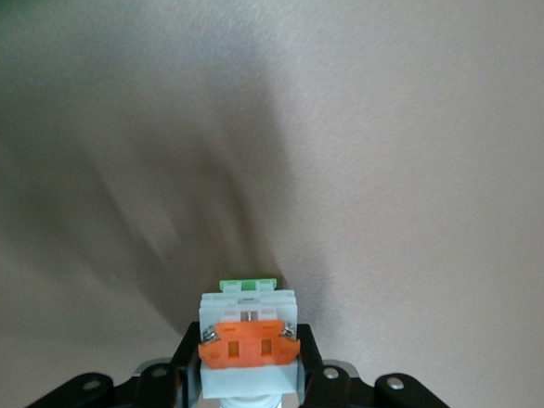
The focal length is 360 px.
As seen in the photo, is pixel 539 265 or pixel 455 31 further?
pixel 539 265

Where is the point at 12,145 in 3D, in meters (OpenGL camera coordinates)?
(-0.092, 0.021, -0.127)

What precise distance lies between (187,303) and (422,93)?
136 millimetres

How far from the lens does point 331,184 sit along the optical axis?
0.15 metres

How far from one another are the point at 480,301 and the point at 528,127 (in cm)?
9.3

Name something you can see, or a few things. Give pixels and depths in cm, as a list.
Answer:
- white button [248,338]: 13.0 cm

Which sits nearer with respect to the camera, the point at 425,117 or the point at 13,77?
the point at 13,77

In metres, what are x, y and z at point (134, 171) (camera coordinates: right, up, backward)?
(-0.053, 0.013, -0.138)

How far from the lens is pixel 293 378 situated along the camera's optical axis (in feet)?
0.43

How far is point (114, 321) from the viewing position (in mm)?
159

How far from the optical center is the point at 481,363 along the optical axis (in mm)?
209

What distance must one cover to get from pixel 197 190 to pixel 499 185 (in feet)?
0.45

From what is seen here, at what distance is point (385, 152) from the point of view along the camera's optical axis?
0.15 m

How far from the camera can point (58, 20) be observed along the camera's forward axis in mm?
117

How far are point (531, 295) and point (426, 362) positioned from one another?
68 millimetres

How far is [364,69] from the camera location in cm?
13.9

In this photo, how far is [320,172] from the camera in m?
0.15

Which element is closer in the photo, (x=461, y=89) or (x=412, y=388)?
(x=412, y=388)
